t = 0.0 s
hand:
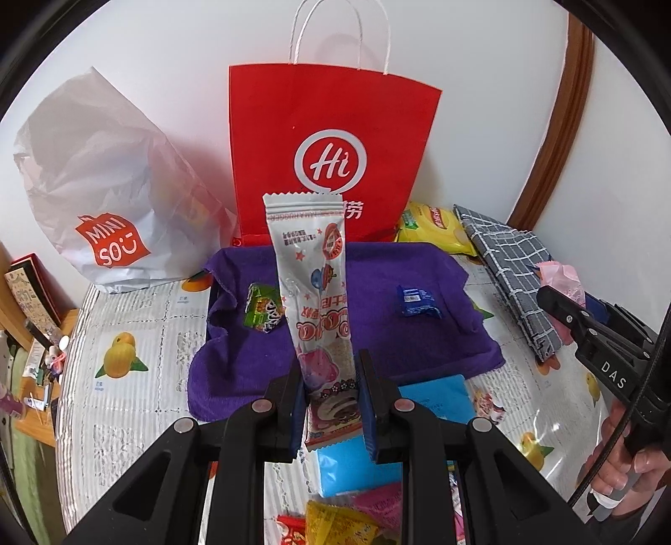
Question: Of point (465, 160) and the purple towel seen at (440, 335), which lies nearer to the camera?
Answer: purple towel seen at (440, 335)

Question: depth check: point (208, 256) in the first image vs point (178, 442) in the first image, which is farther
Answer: point (208, 256) in the first image

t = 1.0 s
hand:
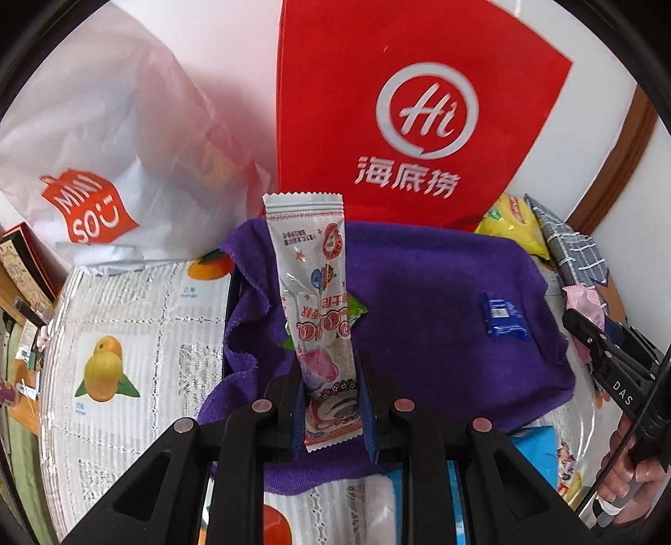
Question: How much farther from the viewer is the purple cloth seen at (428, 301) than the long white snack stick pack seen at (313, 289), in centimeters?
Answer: 15

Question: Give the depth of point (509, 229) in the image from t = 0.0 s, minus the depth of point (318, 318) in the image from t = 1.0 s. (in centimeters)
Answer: 42

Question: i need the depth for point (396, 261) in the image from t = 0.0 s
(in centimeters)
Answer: 39

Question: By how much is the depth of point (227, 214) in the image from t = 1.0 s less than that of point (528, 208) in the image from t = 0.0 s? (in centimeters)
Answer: 30

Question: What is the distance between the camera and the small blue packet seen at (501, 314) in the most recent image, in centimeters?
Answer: 22

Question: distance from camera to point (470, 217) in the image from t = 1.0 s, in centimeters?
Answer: 24

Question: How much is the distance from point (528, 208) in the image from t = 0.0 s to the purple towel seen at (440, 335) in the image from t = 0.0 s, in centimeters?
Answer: 51

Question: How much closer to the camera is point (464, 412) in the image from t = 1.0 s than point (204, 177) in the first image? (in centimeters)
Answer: 16

